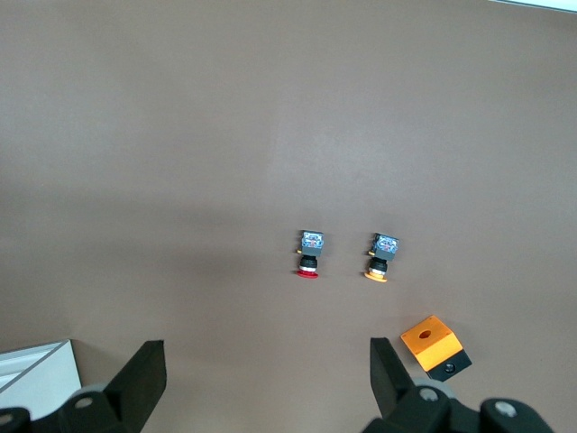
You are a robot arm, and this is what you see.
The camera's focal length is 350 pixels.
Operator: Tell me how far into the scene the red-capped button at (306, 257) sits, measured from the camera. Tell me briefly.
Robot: The red-capped button at (306, 257) sits about 58.5 centimeters away.
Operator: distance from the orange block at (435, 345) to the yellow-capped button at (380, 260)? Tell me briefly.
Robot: They're about 15.7 centimeters apart.
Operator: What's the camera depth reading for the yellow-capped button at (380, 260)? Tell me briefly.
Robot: 59.0 centimeters from the camera.
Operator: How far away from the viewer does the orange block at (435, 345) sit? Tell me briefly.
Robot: I'd say 55.3 centimeters.
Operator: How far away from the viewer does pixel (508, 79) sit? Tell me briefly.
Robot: It's 57.9 centimeters away.
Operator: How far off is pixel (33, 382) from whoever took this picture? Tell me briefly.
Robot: Its depth is about 50.7 centimeters.
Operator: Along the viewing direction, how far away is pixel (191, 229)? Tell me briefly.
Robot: Looks like 59.7 centimeters.
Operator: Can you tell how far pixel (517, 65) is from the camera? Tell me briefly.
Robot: About 57.7 centimeters.
